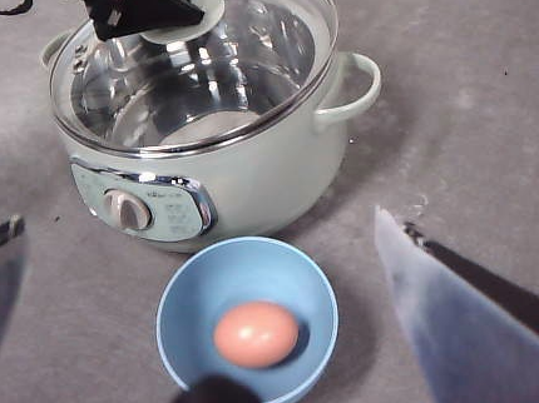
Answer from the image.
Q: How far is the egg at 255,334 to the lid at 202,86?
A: 26.1 cm
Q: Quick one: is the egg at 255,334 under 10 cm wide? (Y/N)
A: Y
